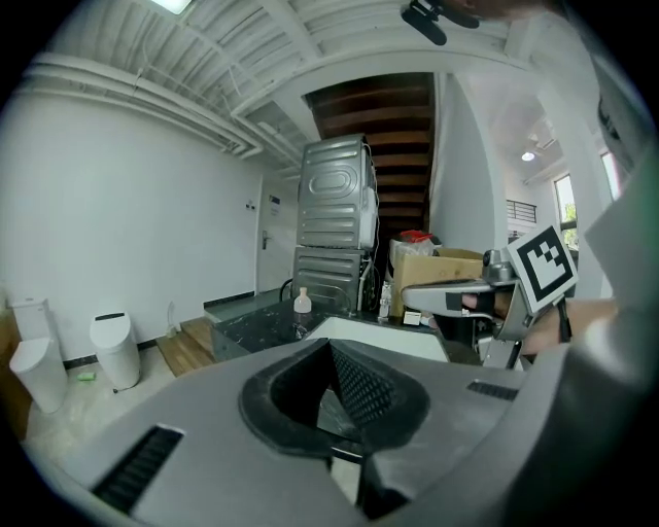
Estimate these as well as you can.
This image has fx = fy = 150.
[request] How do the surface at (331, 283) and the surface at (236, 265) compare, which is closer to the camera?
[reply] surface at (331, 283)
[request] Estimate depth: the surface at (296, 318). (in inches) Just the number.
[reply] 23.9
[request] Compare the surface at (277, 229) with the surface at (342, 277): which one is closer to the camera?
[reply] surface at (342, 277)
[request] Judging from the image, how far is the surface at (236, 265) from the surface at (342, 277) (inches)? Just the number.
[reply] 76.0
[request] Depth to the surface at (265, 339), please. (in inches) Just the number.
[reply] 17.5
